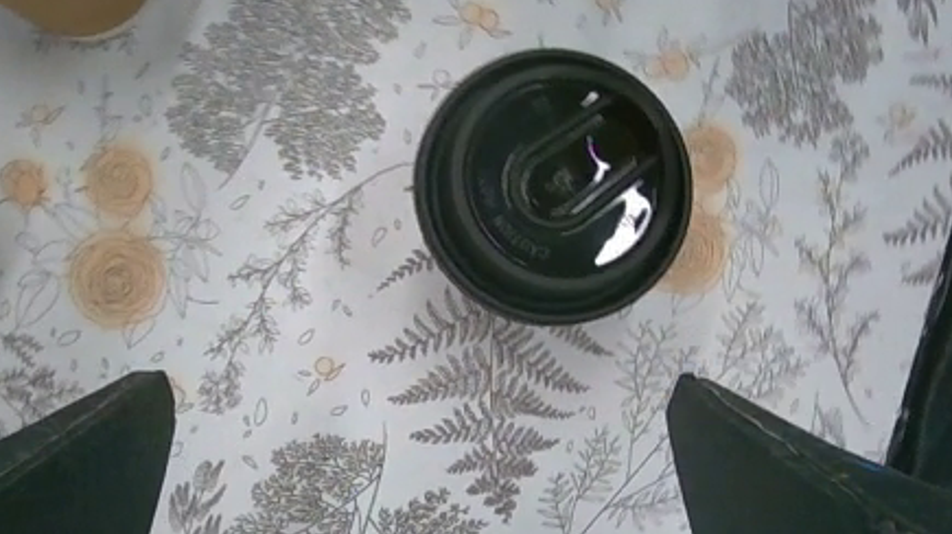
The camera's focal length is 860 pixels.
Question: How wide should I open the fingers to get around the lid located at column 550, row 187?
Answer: I'd put it at 8.5 centimetres.

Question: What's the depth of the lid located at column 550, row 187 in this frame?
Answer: The depth is 26.2 centimetres.

